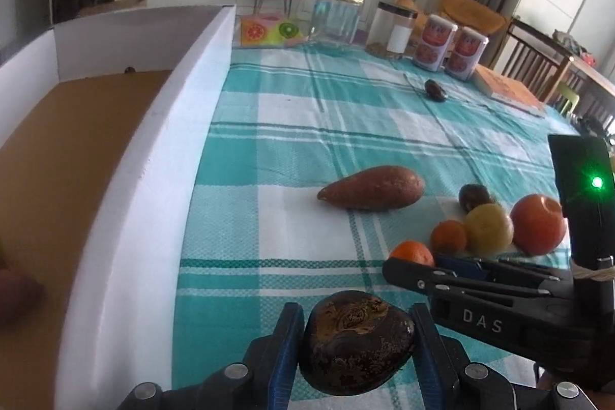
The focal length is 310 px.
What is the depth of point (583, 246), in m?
0.111
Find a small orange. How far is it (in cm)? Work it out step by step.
Position in the image: (412, 250)
Edges: (395, 247), (432, 255)
Apparent size = sqrt((432 - 395)^2 + (255 - 247)^2) = 38 px
Real size ≈ 2.9 cm
Distance = focal length * real size / apparent size = 310 * 2.9 / 38 = 23.7 cm
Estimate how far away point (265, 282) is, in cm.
20.8
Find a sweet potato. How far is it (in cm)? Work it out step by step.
Position in the image: (378, 188)
Edges: (323, 188), (423, 188)
Apparent size = 423 - 323 = 100 px
Real size ≈ 8.9 cm
Distance = focal length * real size / apparent size = 310 * 8.9 / 100 = 27.6 cm
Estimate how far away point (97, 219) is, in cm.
9.1
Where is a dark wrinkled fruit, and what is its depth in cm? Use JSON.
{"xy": [355, 342], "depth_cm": 9.6}
